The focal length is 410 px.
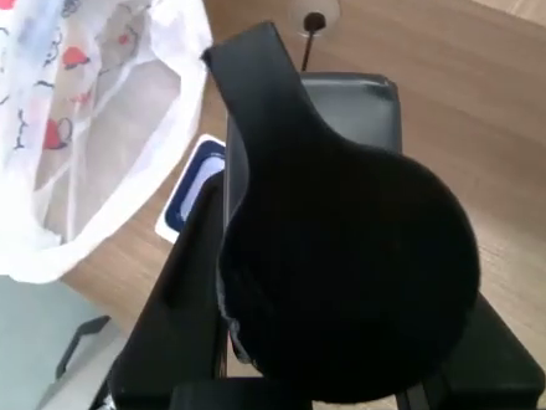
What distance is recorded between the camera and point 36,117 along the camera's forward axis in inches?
16.42

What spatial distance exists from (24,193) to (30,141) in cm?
5.7

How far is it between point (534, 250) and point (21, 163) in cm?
48.6

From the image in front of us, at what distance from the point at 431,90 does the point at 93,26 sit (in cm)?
35.4

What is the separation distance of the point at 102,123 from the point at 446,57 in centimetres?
35.1

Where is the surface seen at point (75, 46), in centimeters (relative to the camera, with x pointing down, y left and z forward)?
(-17.1, 21.4, 42.9)

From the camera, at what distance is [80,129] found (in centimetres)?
42.1

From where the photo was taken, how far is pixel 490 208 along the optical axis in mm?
354

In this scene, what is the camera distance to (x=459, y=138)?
369 millimetres

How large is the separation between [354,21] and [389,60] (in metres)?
0.054

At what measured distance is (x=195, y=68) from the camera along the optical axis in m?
0.419

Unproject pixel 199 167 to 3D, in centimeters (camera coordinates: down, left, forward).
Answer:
(-3.9, 7.5, 40.9)

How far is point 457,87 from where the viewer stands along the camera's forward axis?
1.244 feet

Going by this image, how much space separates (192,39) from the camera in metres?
0.421

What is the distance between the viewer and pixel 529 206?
350 millimetres

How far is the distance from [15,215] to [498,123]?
463mm

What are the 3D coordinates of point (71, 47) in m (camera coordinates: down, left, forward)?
(-0.169, 0.217, 0.427)

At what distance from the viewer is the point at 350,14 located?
16.02 inches
